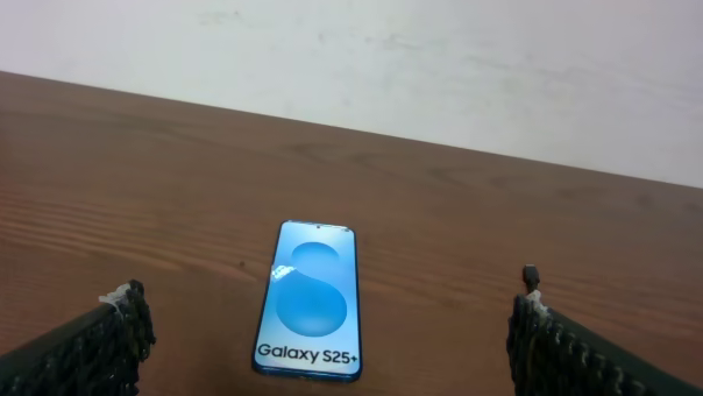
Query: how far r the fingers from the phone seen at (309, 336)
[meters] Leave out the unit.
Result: 0.189
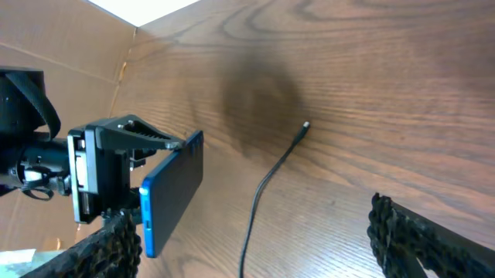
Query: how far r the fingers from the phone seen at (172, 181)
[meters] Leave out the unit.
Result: 0.151
